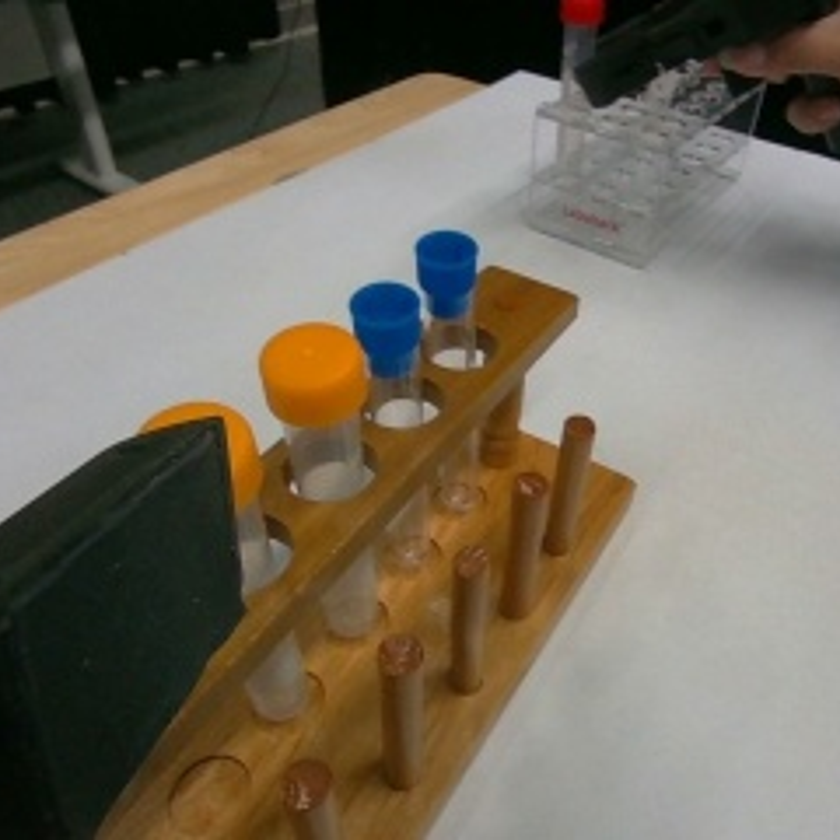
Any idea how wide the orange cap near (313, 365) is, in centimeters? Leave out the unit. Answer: 2.0
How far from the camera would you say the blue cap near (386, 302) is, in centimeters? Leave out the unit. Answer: 17.8
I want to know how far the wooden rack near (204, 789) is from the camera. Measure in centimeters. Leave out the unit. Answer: 19.3
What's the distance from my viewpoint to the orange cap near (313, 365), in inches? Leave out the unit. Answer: 5.9
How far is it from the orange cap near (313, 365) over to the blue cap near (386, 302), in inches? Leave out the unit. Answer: 1.3
